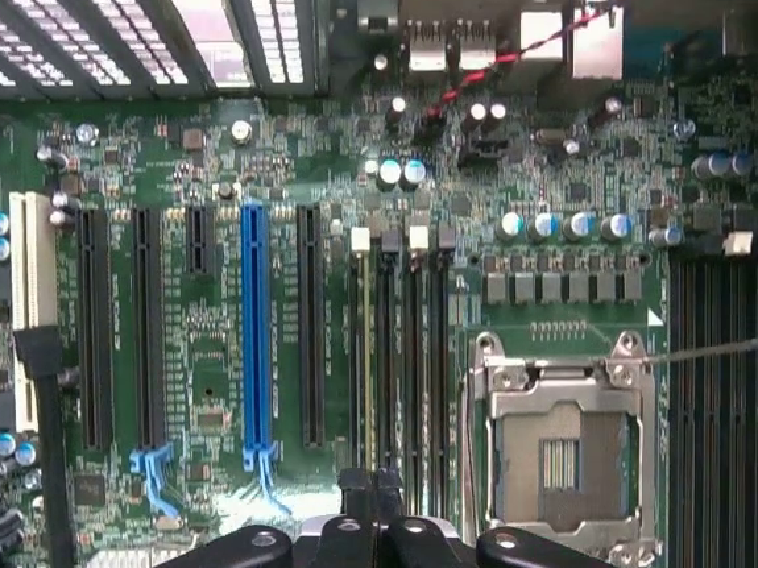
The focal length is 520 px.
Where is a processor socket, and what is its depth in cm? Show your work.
Location: (568, 419)
Endpoints: (487, 450), (654, 450)
Size in pixels = 654 − 487 = 167 px
Real size ≈ 6.7 cm
Distance = focal length × real size / size in pixels = 520 × 6.7 / 167 = 20.9 cm
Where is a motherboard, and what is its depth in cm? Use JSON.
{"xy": [293, 291], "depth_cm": 20.1}
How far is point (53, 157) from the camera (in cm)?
19.0
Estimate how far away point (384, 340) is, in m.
0.20
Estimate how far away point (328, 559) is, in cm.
9.3
